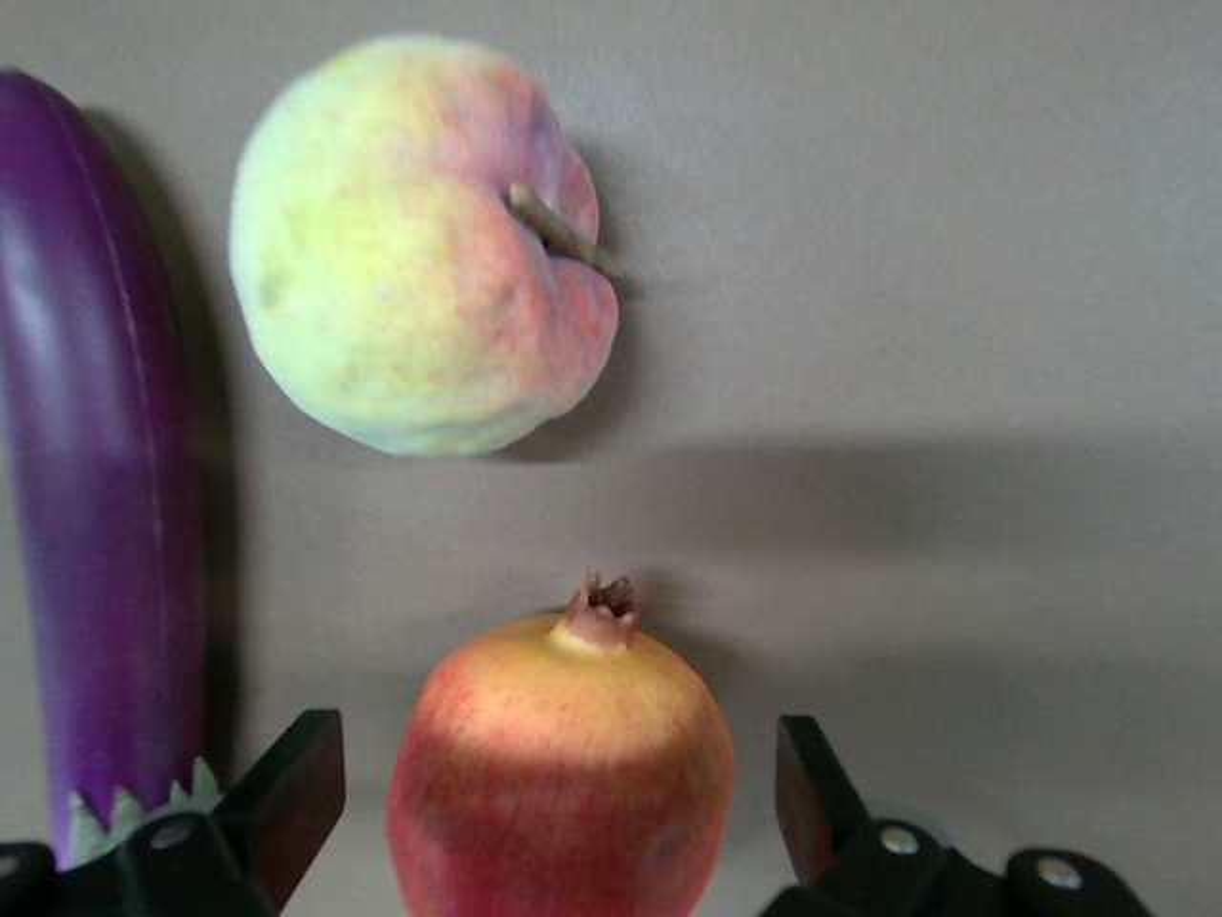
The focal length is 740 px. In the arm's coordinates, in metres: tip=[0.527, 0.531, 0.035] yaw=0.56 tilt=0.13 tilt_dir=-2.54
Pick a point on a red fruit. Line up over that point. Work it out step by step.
Red fruit: at (562, 782)
Where the gripper would land: (567, 730)
Gap right in the image ≈ 0.004 m
Gap up in the image ≈ 0.003 m
Image right, in the arm's axes = (cos(yaw), sin(yaw)) = (cos(0.56), sin(0.56)) = (0.847, 0.531)
Image up, in the arm's axes = (-sin(yaw), cos(yaw)) = (-0.531, 0.847)
Move = gap right × image right + gap up × image up = 0.004 × (0.847, 0.531) + 0.003 × (-0.531, 0.847) = (0.002, 0.005) m
Goal = tip + move = (0.527, 0.531) + (0.002, 0.005) = (0.529, 0.536) m
Distance to move = √(0.002² + 0.005²) = 0.005 m
Lined up already (within 0.02 m)? 0.005 < 0.02, so yes
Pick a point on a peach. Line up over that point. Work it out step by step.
Peach: at (413, 316)
Where the gripper would land: (567, 730)
Gap right in the image ≈ -0.017 m
Gap up in the image ≈ 0.089 m
Image right, in the arm's axes = (cos(yaw), sin(yaw)) = (cos(0.56), sin(0.56)) = (0.847, 0.531)
Image up, in the arm's axes = (-sin(yaw), cos(yaw)) = (-0.531, 0.847)
Move = gap right × image right + gap up × image up = -0.017 × (0.847, 0.531) + 0.089 × (-0.531, 0.847) = (-0.062, 0.066) m
Goal = tip + move = (0.527, 0.531) + (-0.062, 0.066) = (0.465, 0.597) m
Distance to move = √((-0.062)² + 0.066²) = 0.091 m
Lined up already (within 0.02 m)? 0.091 ≥ 0.02, so no
